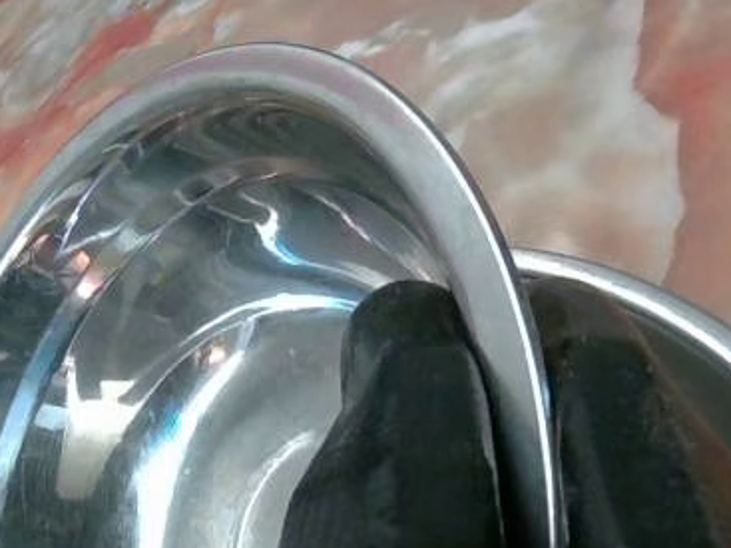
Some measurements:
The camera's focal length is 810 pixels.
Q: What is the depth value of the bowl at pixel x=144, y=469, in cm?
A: 16.7
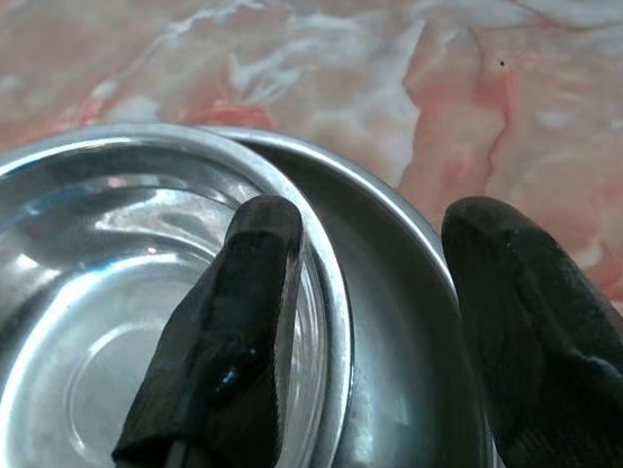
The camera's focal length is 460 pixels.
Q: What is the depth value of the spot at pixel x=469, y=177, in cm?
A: 18.0
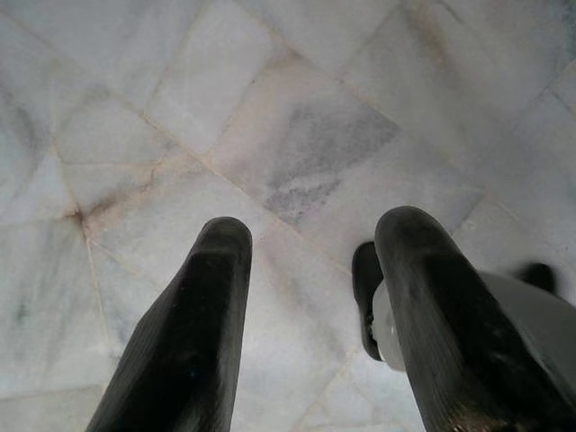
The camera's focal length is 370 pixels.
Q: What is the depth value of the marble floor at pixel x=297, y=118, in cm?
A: 62.3
